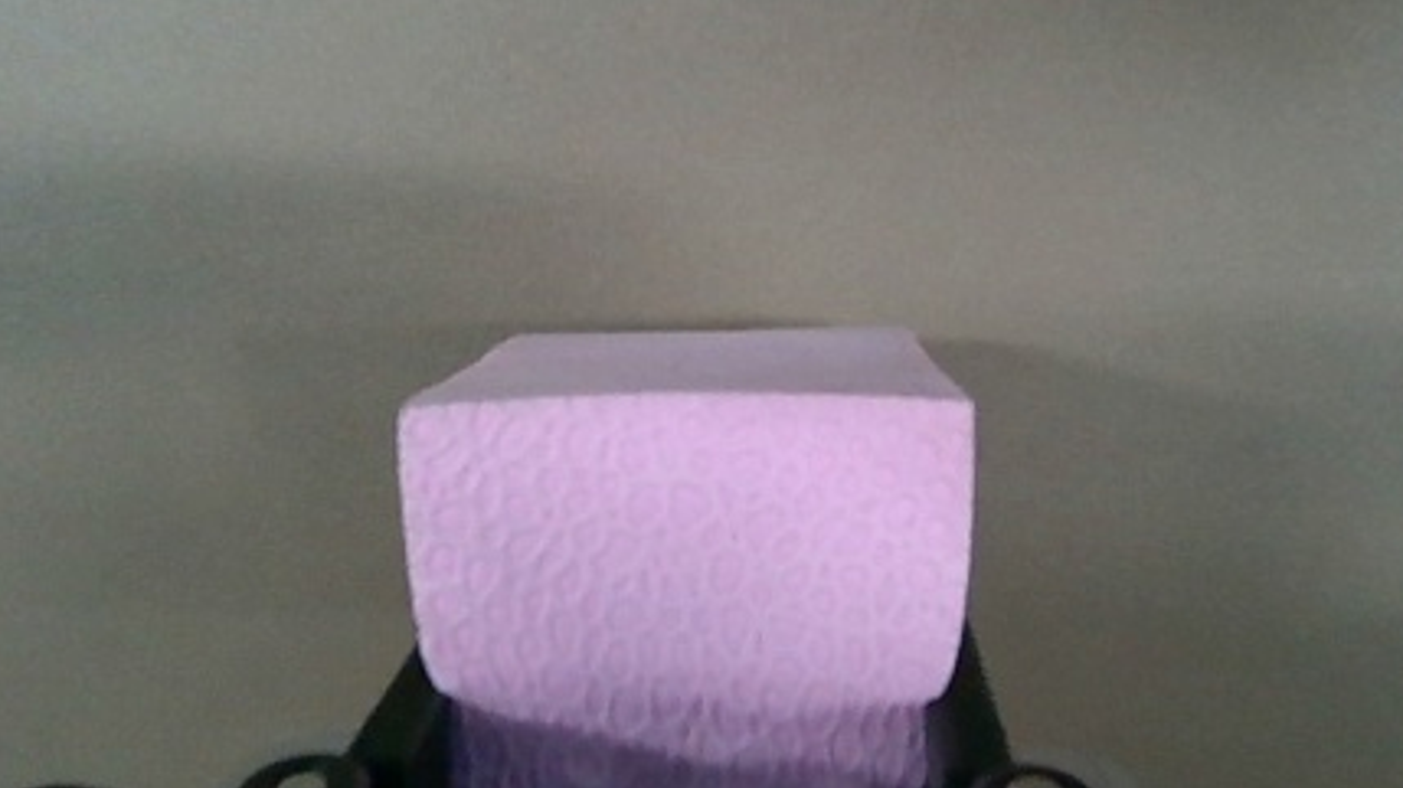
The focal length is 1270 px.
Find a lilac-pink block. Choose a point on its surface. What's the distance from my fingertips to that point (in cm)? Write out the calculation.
Where the fingertips would meet: at (702, 718), depth ≈ 16.4 cm
Lilac-pink block: at (681, 537), depth ≈ 12.7 cm
Forward = object depth − fingertip depth = 12.7 − 16.4 = -3.7 cm
Right of the fingertips ≈ 0.0 cm
Down from the fingertips ≈ -3.2 cm
Distance = √(forward² + right² + down²) = √((-3.7)² + 0.0² + (-3.2)²) = 4.9 cm
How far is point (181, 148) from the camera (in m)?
0.216
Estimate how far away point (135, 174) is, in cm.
21.7
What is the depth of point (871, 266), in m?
0.219
